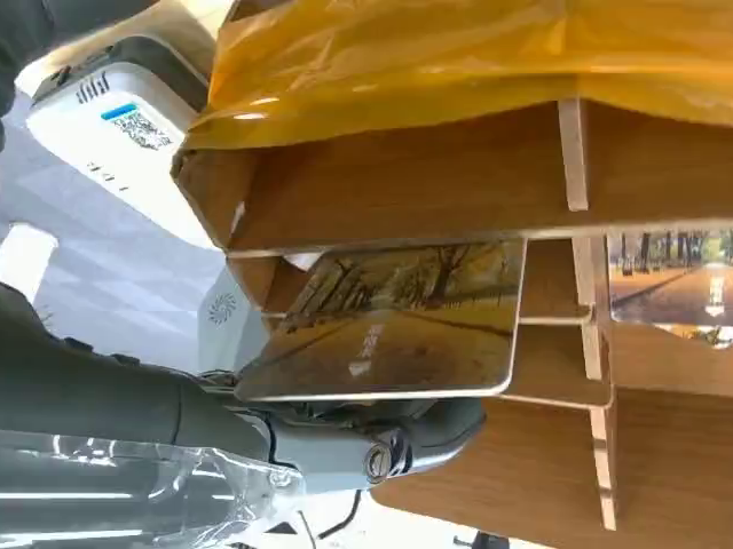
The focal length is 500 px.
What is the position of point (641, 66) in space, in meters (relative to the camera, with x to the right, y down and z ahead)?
(0.043, -0.033, 0.082)

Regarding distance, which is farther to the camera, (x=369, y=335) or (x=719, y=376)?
(x=719, y=376)

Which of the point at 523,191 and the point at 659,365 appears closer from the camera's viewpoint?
the point at 523,191

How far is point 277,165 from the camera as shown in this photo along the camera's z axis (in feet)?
0.500

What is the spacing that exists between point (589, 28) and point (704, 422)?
15.0 cm

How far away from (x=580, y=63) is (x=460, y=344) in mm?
51

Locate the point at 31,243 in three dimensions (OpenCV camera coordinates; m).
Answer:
(-1.775, -0.168, 2.472)

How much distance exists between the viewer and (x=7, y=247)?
2423 mm

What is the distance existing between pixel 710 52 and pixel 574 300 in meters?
0.054

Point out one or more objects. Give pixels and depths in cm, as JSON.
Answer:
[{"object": "card", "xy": [389, 321], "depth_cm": 9.7}, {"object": "sensor", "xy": [126, 126], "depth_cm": 18.4}]

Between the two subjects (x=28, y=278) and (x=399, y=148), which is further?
(x=28, y=278)

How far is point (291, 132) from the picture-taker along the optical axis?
0.117 meters

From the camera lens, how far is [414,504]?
208 mm

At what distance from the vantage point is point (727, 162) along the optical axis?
0.306ft

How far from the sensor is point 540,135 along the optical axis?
11.4cm

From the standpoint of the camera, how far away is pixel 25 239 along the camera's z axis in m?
2.460

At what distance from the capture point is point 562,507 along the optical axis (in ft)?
0.604

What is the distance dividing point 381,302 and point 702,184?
0.062 metres
